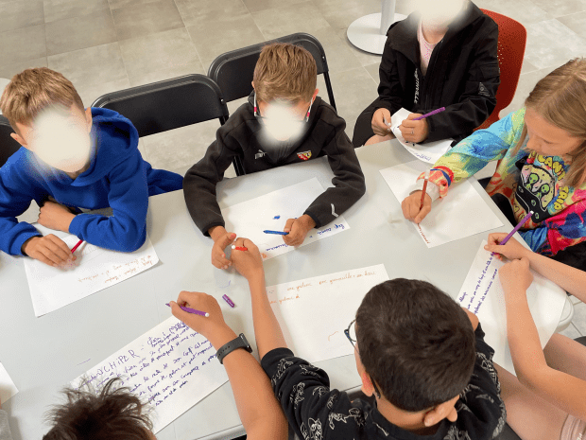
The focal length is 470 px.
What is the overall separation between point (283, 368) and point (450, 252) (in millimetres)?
506

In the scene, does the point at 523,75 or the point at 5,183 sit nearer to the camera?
the point at 5,183

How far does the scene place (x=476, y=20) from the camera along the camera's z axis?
152 cm

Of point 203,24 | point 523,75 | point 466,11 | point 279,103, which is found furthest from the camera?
point 203,24

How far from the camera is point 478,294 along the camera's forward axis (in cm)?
106

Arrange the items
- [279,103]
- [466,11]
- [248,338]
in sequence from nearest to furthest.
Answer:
[248,338], [279,103], [466,11]

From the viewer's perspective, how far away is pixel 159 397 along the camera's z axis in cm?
94

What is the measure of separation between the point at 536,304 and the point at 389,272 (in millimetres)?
330

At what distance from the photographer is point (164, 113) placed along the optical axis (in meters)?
1.59

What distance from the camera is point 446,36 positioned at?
1543 millimetres

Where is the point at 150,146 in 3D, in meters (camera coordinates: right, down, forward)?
(-0.79, -0.41, 2.63)

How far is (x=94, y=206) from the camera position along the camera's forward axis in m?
1.37

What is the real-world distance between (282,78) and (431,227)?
535 mm

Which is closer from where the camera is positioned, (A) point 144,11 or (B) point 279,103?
(B) point 279,103

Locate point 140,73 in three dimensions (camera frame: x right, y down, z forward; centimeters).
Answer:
(-98, -94, 304)

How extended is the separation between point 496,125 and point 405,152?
0.28 meters

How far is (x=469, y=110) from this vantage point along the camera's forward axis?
152 cm

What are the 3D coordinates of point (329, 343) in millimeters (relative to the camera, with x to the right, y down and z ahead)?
(78, 262, 1001)

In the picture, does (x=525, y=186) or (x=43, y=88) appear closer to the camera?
(x=43, y=88)

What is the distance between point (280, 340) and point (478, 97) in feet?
3.59

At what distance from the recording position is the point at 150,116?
158 cm

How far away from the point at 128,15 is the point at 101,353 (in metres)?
3.19

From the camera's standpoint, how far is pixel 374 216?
1231 mm
